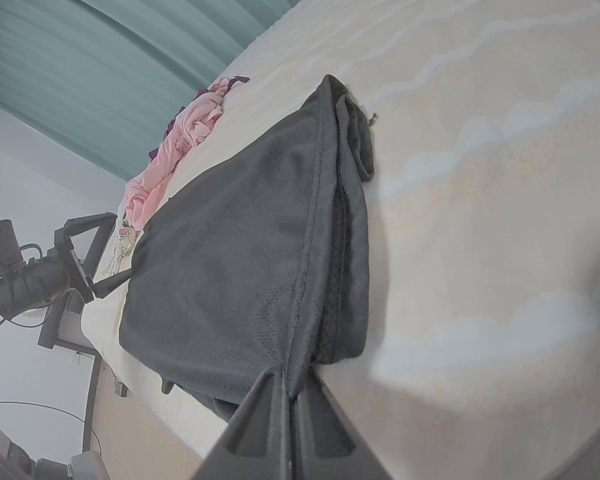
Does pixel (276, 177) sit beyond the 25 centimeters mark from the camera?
No
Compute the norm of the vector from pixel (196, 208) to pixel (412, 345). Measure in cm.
20.3
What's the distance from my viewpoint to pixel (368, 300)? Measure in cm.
8.9
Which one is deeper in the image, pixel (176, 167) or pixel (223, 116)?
pixel (176, 167)
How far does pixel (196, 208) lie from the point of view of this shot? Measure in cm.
20.6
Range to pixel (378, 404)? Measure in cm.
6.8
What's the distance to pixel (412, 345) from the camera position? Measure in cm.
7.1
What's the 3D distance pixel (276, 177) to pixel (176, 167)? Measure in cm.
48.8
